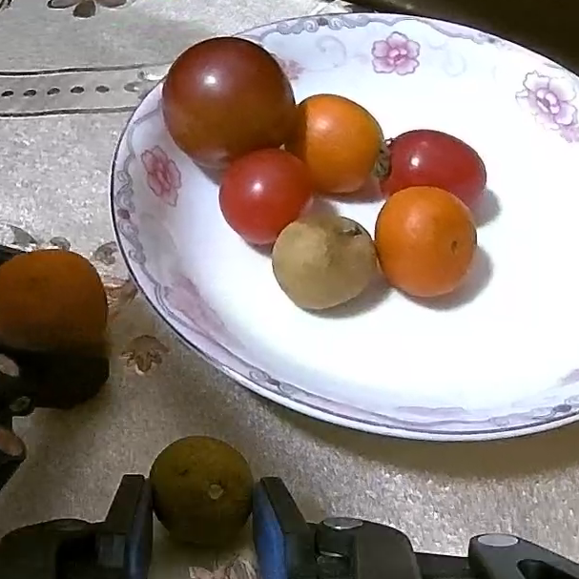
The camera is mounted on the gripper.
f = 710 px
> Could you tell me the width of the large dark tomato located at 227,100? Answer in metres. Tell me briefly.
I'd say 0.040 m.
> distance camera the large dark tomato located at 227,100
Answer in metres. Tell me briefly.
Looks like 0.202 m.
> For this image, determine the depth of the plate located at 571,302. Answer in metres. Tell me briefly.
About 0.194 m from the camera.
